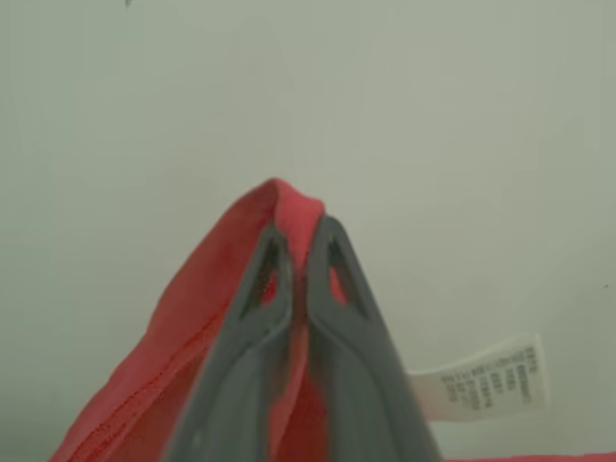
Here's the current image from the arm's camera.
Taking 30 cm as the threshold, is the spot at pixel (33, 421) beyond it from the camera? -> Yes.
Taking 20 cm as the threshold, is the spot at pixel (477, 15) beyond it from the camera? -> Yes.
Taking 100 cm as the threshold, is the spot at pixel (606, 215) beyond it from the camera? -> No.
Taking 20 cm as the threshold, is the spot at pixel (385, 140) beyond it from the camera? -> Yes.
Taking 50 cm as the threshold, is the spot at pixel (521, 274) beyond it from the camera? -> Yes.
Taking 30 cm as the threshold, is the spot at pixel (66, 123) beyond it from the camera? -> Yes.
